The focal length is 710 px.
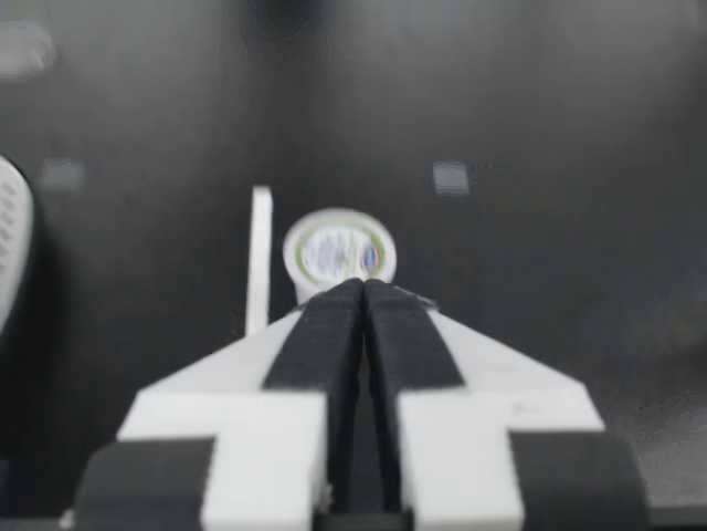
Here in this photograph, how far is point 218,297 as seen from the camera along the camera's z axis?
1.120ft

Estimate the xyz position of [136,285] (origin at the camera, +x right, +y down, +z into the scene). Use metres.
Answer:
(-0.116, 0.012, 0.342)

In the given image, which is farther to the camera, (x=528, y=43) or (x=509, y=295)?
(x=528, y=43)

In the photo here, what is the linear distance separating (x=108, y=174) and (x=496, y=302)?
218 mm

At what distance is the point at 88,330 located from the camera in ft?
1.070

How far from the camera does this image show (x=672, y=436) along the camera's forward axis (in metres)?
0.317

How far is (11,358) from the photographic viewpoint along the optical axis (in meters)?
0.312

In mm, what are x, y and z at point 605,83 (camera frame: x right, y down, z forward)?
(150, -116, 459)

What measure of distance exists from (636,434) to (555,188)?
0.146 metres

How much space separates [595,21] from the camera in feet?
1.634

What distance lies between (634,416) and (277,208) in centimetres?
20.4

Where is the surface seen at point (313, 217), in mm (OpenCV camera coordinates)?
(-33, -24, 375)

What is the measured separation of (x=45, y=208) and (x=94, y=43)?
13.6cm

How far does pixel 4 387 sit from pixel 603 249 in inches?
11.75

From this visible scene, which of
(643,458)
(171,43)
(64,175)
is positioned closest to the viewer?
(643,458)

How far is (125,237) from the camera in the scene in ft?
1.175

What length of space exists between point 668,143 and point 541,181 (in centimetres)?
9.2

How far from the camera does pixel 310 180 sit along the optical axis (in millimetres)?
390

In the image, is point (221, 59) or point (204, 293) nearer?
point (204, 293)

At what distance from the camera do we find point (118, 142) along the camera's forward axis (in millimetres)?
396

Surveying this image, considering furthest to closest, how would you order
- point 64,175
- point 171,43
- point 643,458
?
1. point 171,43
2. point 64,175
3. point 643,458

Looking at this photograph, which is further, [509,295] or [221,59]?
[221,59]

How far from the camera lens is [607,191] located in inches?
15.82
